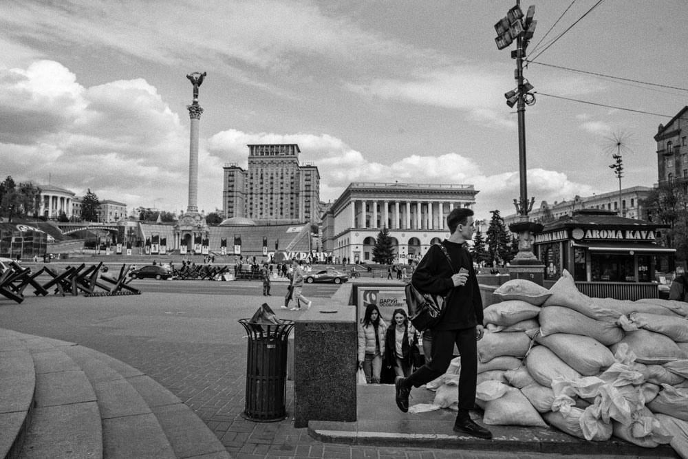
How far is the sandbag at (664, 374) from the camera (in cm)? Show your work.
Edge pixels: (649, 382), (687, 378)
Physical size ≈ 33.4 cm
Size in pixels = √((687 - 649)² + (382 - 378)²) = 38 px
Focal length ≈ 450 px
Depth = focal length · physical size / size in pixels = 450 · 33.4 / 38 = 395.5 cm
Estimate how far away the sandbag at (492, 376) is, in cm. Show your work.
Edge pixels: (477, 381), (507, 381)
Physical size ≈ 30.1 cm
Size in pixels = 507 - 477 = 30 px
Depth = focal length · physical size / size in pixels = 450 · 30.1 / 30 = 451.5 cm
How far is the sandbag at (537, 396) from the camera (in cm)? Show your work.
Edge pixels: (529, 384), (551, 410)
Physical size ≈ 30.5 cm
Size in pixels = √((551 - 529)² + (410 - 384)²) = 34 px
Depth = focal length · physical size / size in pixels = 450 · 30.5 / 34 = 403.7 cm
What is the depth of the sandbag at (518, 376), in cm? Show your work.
Edge pixels: (504, 373), (536, 383)
Physical size ≈ 32.7 cm
Size in pixels = √((536 - 504)² + (383 - 373)²) = 34 px
Depth = focal length · physical size / size in pixels = 450 · 32.7 / 34 = 432.8 cm
